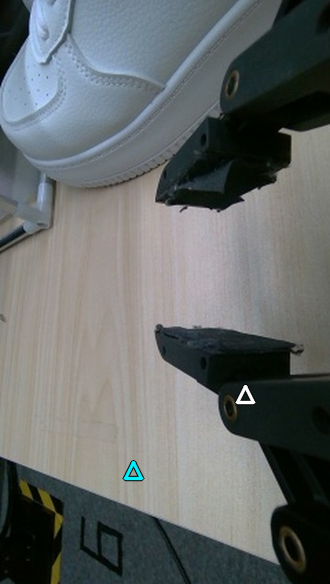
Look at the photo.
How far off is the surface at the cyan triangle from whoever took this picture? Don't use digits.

Six inches

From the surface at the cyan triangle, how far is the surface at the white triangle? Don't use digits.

Five inches

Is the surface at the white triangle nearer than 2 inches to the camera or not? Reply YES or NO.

NO

